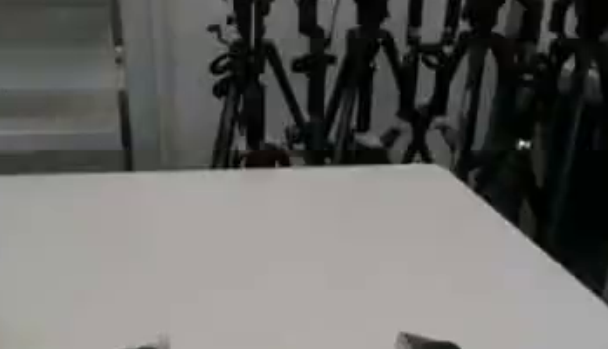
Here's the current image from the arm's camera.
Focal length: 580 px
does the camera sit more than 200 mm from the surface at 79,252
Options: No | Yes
Yes
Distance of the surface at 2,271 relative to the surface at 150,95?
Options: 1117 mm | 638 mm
1117 mm
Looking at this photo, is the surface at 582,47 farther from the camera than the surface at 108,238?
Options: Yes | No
Yes
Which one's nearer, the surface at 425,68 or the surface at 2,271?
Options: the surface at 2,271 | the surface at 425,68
the surface at 2,271
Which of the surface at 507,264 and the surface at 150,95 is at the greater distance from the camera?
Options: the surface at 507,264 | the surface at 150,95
the surface at 150,95
